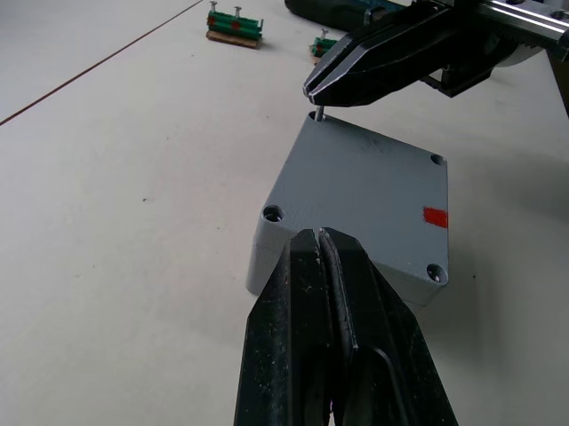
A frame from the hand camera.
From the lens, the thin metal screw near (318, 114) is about 16.1 cm away.
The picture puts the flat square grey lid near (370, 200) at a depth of 13.9 cm.
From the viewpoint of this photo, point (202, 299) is 16.0 cm away.
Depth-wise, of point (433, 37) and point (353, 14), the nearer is point (433, 37).
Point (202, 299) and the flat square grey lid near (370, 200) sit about 8.7 cm from each other.
